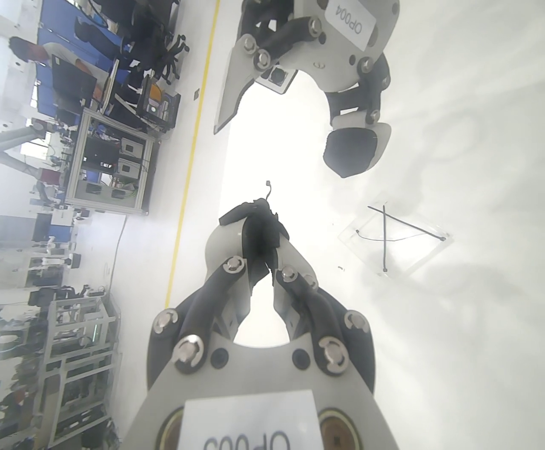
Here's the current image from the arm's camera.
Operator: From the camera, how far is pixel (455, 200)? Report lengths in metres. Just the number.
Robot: 0.24
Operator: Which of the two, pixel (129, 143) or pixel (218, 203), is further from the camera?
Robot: pixel (129, 143)
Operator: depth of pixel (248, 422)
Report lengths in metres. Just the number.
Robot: 0.05
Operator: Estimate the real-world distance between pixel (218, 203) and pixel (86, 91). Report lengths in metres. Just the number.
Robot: 2.36
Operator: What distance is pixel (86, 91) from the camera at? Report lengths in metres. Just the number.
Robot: 2.35
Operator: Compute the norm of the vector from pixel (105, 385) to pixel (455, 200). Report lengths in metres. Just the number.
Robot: 4.63
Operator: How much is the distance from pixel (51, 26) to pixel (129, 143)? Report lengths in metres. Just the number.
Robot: 1.77
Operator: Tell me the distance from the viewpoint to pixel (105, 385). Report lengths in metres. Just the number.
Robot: 2.99
